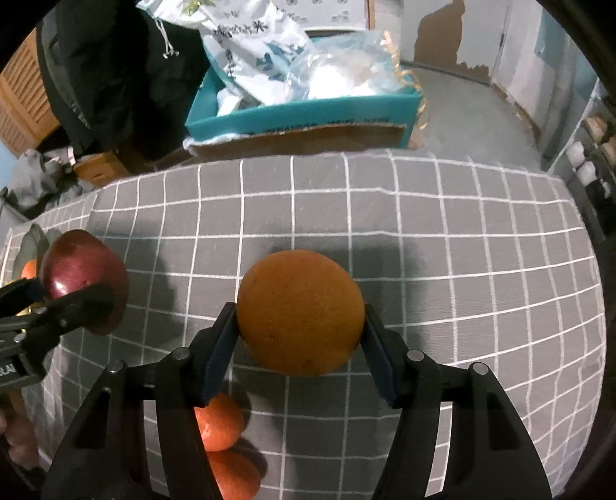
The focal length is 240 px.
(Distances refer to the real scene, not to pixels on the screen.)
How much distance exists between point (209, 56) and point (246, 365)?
425mm

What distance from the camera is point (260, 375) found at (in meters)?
0.145

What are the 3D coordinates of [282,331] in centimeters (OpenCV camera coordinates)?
(-0.6, 3.3, 9.0)

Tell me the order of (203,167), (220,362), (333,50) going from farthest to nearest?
(333,50) → (203,167) → (220,362)

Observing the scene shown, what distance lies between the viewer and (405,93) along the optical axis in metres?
0.254

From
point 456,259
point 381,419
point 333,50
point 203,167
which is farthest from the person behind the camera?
point 333,50

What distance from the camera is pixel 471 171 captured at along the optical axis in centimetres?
16.1

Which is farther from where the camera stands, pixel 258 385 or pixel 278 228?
pixel 278 228

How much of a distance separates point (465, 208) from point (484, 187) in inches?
1.34

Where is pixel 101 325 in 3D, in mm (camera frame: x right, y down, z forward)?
(-118, 46, 101)

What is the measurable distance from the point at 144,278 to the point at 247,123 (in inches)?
9.48

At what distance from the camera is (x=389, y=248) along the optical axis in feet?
0.529

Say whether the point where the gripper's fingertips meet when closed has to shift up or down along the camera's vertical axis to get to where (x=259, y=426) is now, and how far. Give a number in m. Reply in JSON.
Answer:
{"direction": "down", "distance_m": 0.086}

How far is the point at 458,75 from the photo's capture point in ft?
3.008

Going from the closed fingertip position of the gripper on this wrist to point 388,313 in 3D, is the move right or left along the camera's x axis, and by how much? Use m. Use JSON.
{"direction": "right", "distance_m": 0.060}

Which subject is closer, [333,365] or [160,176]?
[333,365]

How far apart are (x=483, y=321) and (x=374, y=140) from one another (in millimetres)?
299

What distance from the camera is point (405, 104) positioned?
10.40 inches

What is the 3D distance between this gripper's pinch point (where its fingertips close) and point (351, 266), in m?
0.055

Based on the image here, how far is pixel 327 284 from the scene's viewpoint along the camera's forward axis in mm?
93

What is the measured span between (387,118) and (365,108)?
39mm

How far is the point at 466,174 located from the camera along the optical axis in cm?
16.2

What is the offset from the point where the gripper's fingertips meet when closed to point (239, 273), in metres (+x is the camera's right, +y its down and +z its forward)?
(-0.044, -0.018, 0.043)

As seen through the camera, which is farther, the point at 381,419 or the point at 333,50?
the point at 333,50

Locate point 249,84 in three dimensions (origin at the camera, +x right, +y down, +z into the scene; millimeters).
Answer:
(-78, -264, 309)

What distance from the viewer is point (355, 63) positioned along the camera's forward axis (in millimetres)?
267

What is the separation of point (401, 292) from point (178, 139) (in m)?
0.685
